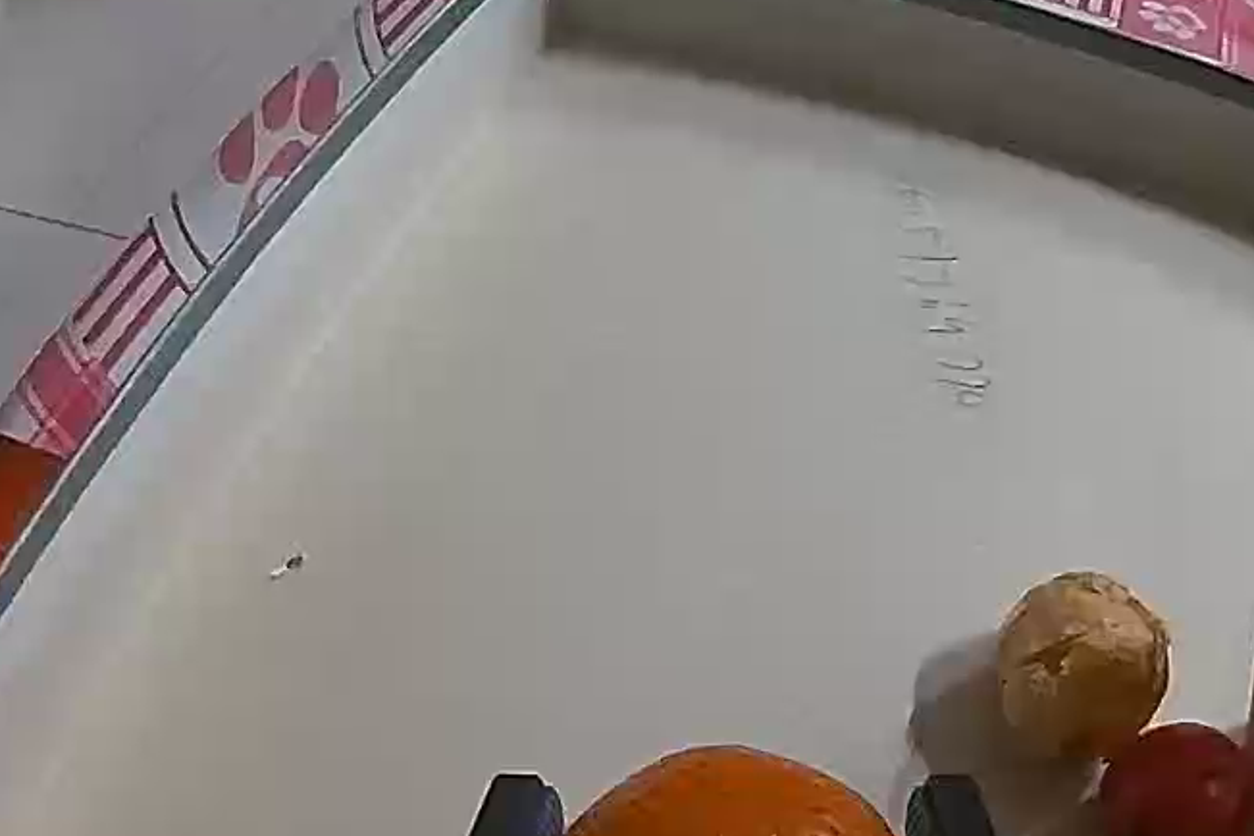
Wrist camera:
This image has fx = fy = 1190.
Would the NumPy slice img[:, img.shape[1] // 2:] include the red fruit @ [1177, 788]?

yes

Scanning the photo bottom row first and moving up, which gets encountered earlier, the red fruit @ [1177, 788] or the pale walnut-like fruit @ [1081, 642]?

the red fruit

Cropping away the upper part of the picture bit by bit, which of the red fruit @ [1177, 788] or the pale walnut-like fruit @ [1081, 642] is the last to remain?

the red fruit

